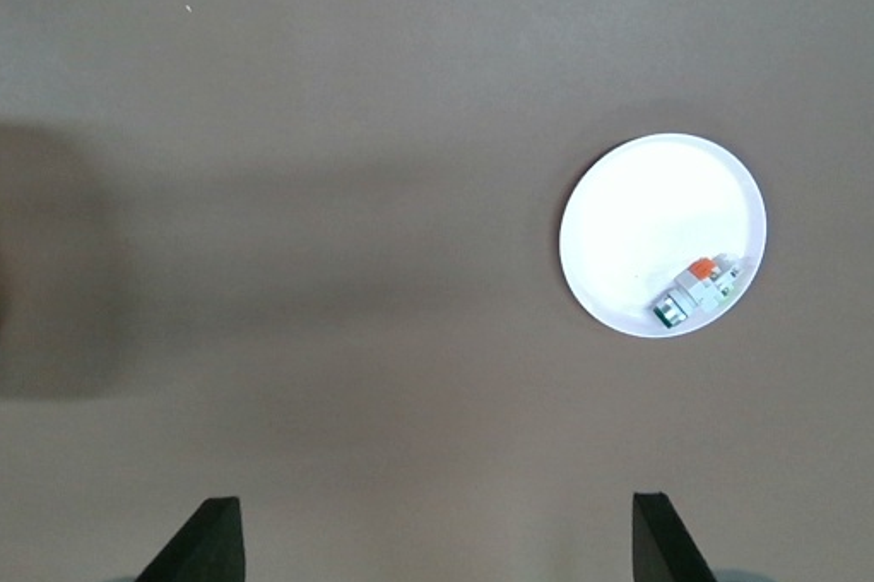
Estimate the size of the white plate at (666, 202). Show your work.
True span ~ 18.3 cm
Edge pixels: (561, 235), (765, 235)
Apparent span = 765 - 561 = 204 px
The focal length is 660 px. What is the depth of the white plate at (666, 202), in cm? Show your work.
Distance = focal length * true span / apparent span = 660 * 18.3 / 204 = 59.2 cm
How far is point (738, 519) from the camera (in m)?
0.68
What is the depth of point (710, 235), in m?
0.60
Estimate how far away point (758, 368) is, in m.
0.64
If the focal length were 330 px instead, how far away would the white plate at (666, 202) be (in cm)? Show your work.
Distance = focal length * true span / apparent span = 330 * 18.3 / 204 = 29.6 cm
